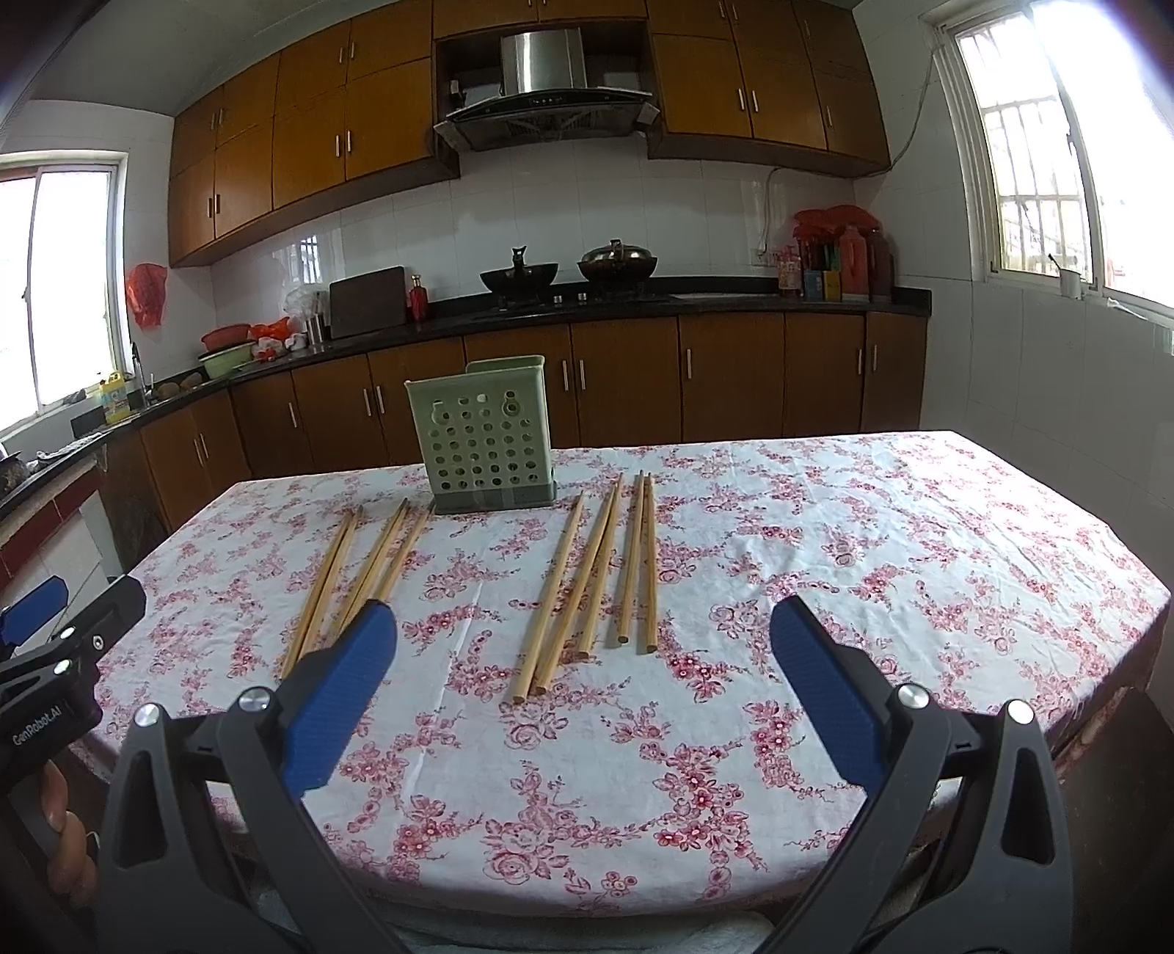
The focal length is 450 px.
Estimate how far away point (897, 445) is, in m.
0.524
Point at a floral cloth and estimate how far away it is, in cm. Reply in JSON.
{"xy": [670, 780], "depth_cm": 17.5}
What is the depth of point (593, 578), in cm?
33.0
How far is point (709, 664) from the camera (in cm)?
24.1
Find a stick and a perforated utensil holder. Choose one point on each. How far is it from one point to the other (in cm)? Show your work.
Stick: pixel (519, 690), depth ≈ 22.9 cm
Perforated utensil holder: pixel (483, 428), depth ≈ 40.9 cm
Offset in the image plane ≈ 17.4 cm
Depth offset = 40.9 − 22.9 = 18.0 cm
Total distance = √(offset in the image plane² + depth offset²) = √(17.4² + 18.0²) = 25.0 cm
